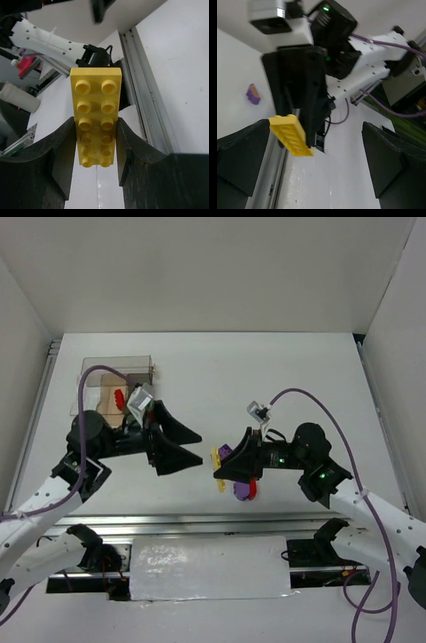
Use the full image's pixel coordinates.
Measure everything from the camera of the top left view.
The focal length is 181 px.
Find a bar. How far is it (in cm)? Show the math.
Location: (95, 122)
Endpoints: (74, 117), (118, 117)
Span in the image = 118 - 74 = 44 px
Real span: about 3.1 cm
Depth = focal length * real span / span in the image = 181 * 3.1 / 44 = 12.8 cm
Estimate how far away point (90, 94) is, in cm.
11.6
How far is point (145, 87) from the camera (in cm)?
48.8
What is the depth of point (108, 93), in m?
0.113
